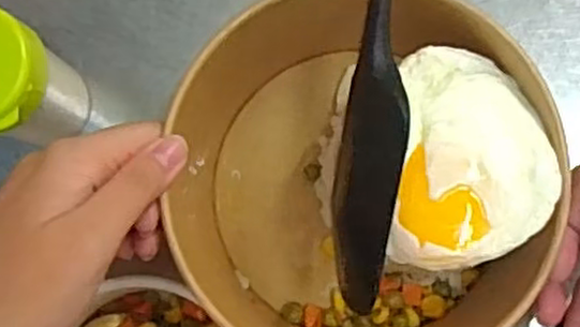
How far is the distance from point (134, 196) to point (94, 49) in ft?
0.43

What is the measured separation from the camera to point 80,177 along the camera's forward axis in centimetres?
25.8

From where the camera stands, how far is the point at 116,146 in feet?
0.89

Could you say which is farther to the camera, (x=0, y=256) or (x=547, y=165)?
(x=547, y=165)

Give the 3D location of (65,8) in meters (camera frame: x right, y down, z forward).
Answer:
(-0.108, -0.075, 0.371)

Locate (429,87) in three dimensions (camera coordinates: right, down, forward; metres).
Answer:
(0.050, -0.027, 0.278)

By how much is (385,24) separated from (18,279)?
14.7cm

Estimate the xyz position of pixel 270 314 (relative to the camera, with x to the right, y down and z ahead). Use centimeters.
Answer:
(-0.9, 6.7, 33.8)

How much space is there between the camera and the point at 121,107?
0.37 metres

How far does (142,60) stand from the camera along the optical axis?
36.6cm

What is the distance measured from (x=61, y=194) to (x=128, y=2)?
0.487 feet

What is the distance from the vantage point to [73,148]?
0.26 meters

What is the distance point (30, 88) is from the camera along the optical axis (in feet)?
0.96

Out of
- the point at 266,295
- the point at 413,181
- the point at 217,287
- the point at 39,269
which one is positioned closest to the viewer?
the point at 39,269

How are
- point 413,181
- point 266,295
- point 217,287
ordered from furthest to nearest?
point 266,295 > point 217,287 > point 413,181

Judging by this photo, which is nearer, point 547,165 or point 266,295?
point 547,165

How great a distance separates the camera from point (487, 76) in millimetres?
285

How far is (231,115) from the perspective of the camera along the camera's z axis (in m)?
0.35

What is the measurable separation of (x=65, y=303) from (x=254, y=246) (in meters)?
0.12

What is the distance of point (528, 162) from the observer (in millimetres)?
269

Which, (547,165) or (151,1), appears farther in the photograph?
(151,1)

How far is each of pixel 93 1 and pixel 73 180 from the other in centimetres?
14.5

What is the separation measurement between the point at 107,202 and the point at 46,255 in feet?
0.09
